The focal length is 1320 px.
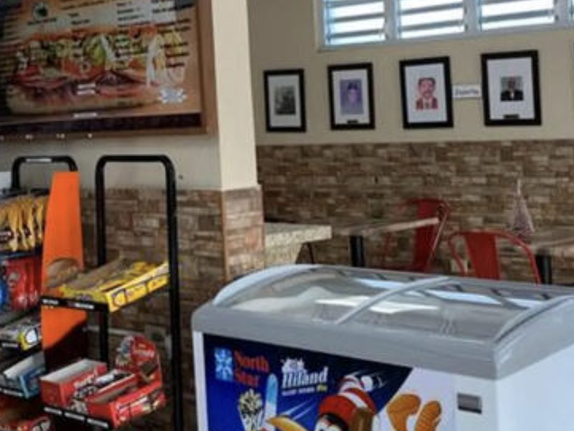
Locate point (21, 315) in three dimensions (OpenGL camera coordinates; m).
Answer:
(-1.14, -0.43, -5.58)

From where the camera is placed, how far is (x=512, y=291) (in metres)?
4.25

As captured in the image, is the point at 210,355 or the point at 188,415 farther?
the point at 188,415

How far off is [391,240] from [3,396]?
182 inches

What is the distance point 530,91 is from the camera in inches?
349

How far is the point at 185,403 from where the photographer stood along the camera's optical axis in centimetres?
551

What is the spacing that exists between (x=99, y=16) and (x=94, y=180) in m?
0.72

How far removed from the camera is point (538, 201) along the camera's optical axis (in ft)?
29.3

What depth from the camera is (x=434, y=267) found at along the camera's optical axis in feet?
31.0

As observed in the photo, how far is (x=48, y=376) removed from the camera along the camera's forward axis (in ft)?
17.0

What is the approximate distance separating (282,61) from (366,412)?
21.9ft

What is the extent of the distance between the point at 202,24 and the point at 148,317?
128 cm

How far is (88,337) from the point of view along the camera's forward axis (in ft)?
19.1

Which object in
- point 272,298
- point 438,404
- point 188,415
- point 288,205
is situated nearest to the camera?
point 438,404

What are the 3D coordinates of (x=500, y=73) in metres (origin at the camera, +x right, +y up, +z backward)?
(1.42, 0.95, -9.02)

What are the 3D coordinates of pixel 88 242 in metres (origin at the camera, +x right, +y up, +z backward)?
(-0.89, -0.12, -5.87)

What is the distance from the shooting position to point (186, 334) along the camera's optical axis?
5.52 metres

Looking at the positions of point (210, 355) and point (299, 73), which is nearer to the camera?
point (210, 355)

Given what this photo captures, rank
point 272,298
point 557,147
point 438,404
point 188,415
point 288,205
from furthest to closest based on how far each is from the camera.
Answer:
point 288,205
point 557,147
point 188,415
point 272,298
point 438,404

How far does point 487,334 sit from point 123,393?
1660 millimetres

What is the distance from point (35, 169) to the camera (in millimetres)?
6263

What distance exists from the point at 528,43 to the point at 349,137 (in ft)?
5.65

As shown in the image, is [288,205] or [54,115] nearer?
[54,115]
